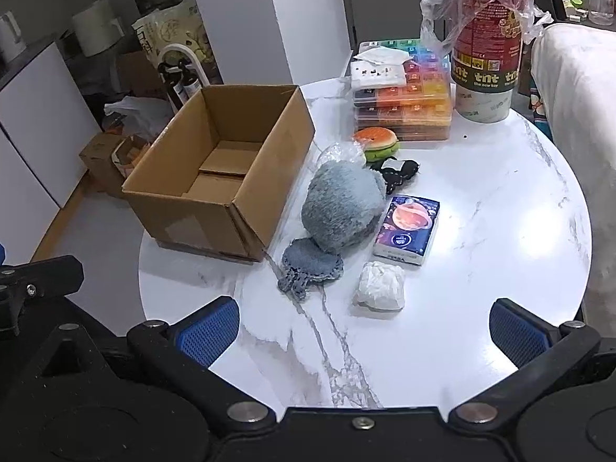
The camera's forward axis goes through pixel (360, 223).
In the camera's frame, with x forward, y left, z up, what is the (x, y, z) position of the plush toy in cm?

36.7, 1.9, 0.1

Estimate the camera-relative 3D coordinates of the white wad. Units: cm. Axes: x forward, y left, z up.

35.3, -1.7, -7.2

in camera coordinates (x forward, y left, z up), what is the position of the tissue pack? use cm.

39.9, -4.6, -2.4

